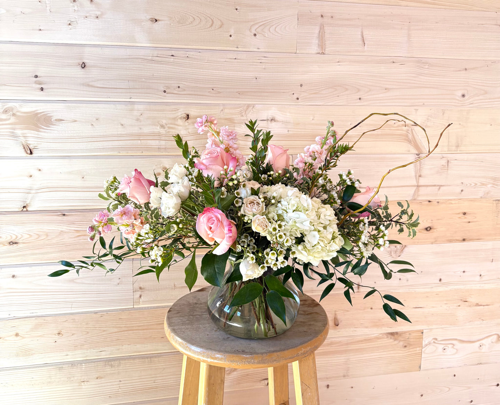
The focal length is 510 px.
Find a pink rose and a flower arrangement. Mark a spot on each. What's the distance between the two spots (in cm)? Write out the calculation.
Pink rose: pixel (216, 229), depth ≈ 80.7 cm
Flower arrangement: pixel (253, 221), depth ≈ 84.2 cm
Difference across the image ≈ 6.0 cm
Depth difference = 84.2 - 80.7 = 3.5 cm
Straight-line distance = √(difference across the image² + depth difference²) = √(6.0² + 3.5²) = 6.9 cm
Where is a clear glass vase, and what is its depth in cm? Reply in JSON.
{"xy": [250, 312], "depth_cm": 96.3}
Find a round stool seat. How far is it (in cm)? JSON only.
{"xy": [238, 350], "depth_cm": 94.1}
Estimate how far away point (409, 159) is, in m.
1.41
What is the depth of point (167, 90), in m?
1.27
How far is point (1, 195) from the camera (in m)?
1.23
